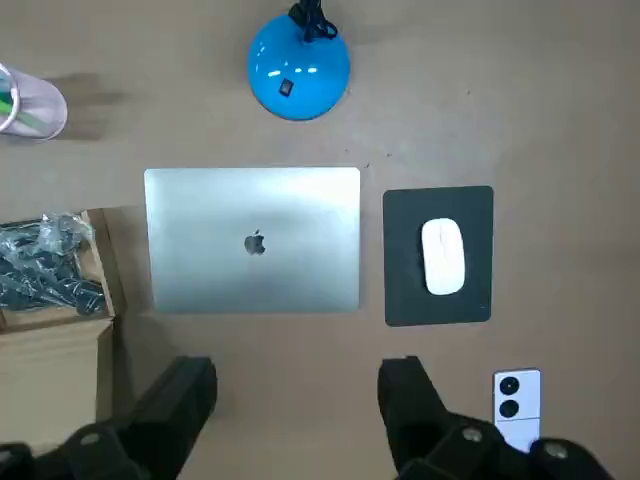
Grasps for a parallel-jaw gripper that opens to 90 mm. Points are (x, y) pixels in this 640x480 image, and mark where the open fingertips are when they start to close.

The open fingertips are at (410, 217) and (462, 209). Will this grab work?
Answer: No

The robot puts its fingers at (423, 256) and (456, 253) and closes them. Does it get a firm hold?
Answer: No

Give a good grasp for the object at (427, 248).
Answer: [[414, 259], [466, 252]]

